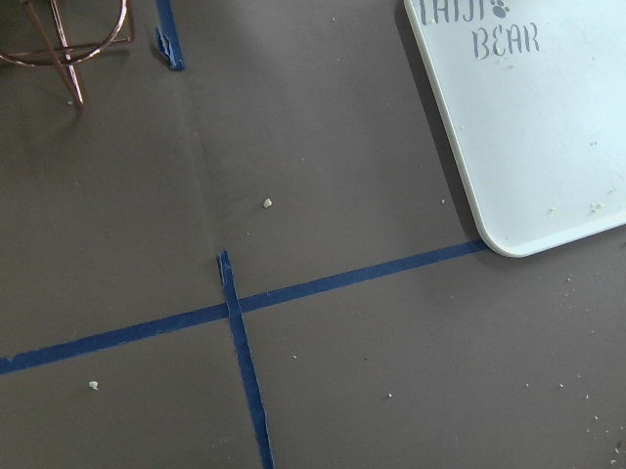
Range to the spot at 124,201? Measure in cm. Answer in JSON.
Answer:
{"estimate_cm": 30.1}
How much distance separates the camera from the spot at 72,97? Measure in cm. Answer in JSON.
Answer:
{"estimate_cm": 30.3}
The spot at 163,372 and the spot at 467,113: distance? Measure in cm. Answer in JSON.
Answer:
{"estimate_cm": 31.9}
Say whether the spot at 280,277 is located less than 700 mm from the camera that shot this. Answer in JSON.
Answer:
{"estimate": true}
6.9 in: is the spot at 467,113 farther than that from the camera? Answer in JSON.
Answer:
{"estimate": true}
